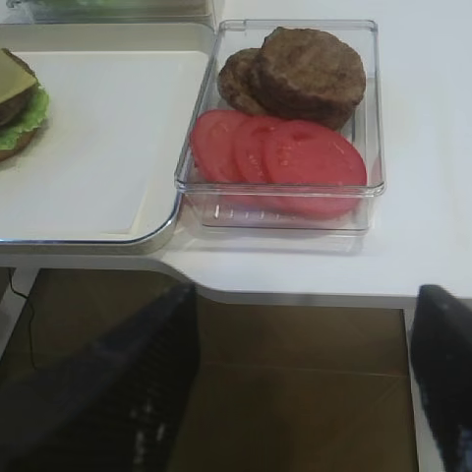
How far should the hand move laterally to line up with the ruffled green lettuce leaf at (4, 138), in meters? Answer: 0.229 m to the left.
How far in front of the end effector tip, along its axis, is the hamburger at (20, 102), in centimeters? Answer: 28.0 cm.
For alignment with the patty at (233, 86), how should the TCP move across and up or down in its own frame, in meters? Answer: 0.055 m to the left, 0.028 m up.
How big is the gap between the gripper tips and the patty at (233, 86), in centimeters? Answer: 28.9 cm.
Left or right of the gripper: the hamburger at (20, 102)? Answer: Left.
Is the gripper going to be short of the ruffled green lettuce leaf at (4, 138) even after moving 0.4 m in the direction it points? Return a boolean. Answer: False
